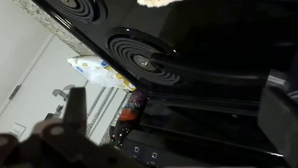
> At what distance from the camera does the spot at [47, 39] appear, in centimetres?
255.4 cm
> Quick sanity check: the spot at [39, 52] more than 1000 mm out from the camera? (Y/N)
Y
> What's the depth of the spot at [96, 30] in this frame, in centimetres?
74.7 cm
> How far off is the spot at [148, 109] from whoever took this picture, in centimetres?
101.7 cm
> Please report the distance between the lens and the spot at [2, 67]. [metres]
2.330 m
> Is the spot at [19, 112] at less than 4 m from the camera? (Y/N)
Y
